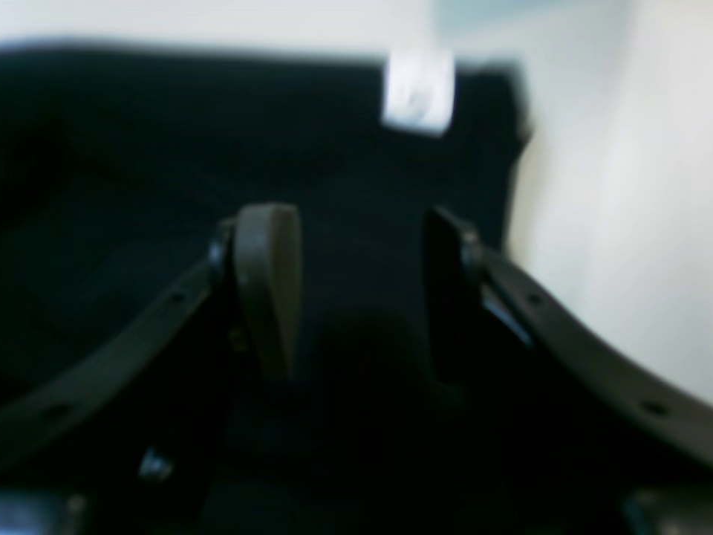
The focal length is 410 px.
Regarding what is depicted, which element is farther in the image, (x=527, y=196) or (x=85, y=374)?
(x=527, y=196)

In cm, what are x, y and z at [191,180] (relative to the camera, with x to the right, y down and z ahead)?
(-6.9, -3.6, 17.2)

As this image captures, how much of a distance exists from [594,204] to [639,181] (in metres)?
0.03

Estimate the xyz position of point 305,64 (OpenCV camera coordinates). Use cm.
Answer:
(-2.4, -9.5, 19.0)

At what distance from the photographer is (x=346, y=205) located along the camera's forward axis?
0.17 meters

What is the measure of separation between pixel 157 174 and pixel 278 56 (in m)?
0.08

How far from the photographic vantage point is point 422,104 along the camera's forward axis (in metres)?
0.20

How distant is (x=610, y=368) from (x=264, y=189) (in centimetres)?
14.4

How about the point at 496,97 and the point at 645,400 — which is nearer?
the point at 645,400

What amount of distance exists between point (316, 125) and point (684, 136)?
0.21 meters

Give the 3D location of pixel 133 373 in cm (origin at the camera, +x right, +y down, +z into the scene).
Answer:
(-3.4, 1.6, 6.3)

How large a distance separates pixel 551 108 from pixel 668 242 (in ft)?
0.30

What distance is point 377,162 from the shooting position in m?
0.18

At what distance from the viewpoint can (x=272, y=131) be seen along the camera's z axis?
177 mm

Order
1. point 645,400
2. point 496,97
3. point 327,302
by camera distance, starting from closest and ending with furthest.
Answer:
point 645,400
point 327,302
point 496,97

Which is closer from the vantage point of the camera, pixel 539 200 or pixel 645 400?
pixel 645 400

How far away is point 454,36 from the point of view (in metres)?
0.23

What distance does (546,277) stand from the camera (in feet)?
0.63

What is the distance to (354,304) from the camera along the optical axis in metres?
0.16

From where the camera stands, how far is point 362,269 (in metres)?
0.16

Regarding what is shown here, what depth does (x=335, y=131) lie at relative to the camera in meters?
0.18

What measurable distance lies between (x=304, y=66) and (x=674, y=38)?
0.24m

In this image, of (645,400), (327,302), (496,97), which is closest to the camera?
(645,400)
